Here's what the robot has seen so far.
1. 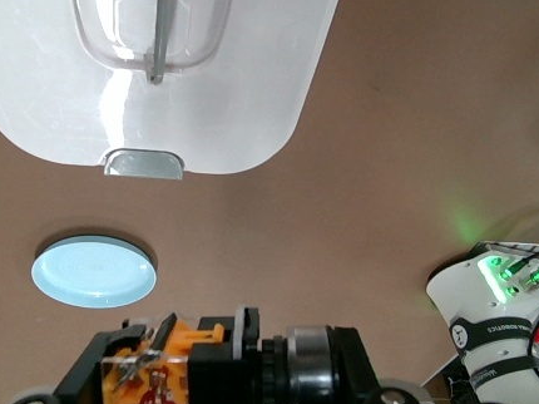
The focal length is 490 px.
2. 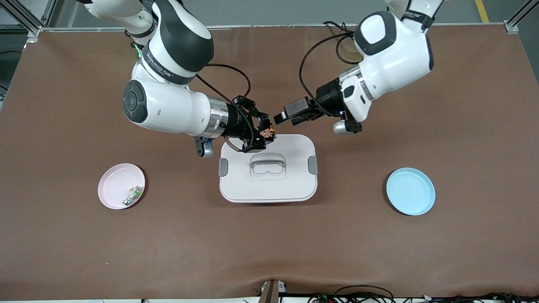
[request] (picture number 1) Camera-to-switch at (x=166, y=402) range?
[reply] roughly 5.1 inches
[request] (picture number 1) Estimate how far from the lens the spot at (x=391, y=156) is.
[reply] roughly 25.7 inches
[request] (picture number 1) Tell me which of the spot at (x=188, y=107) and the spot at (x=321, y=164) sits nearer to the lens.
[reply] the spot at (x=188, y=107)
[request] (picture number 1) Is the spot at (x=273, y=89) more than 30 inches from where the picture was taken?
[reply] no
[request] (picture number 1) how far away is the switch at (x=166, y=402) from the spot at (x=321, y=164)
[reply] roughly 21.1 inches
